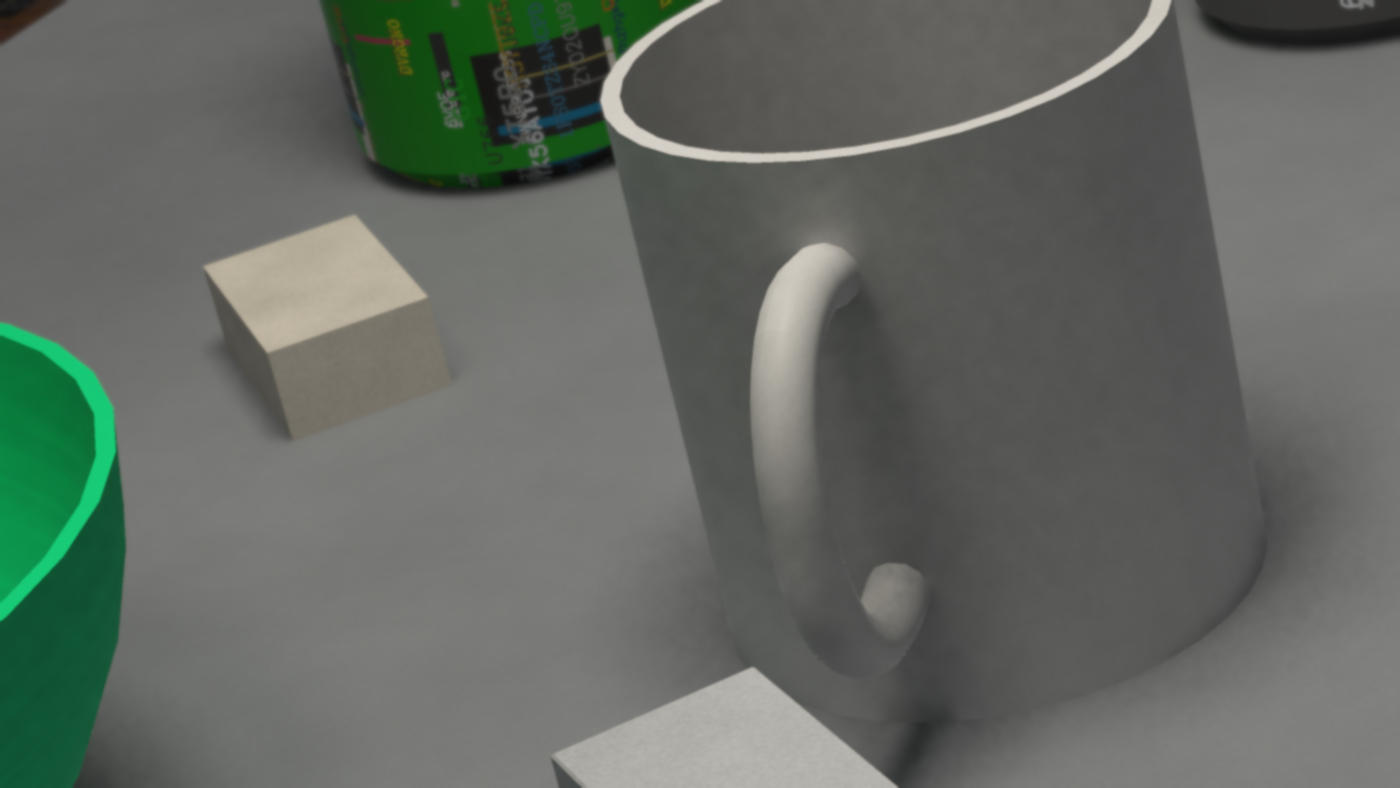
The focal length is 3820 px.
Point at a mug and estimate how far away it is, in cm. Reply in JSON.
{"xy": [943, 342], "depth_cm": 55.8}
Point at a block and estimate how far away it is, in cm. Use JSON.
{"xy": [327, 327], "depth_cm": 72.9}
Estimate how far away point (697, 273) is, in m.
0.57
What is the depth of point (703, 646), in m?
0.62
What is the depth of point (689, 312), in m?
0.58
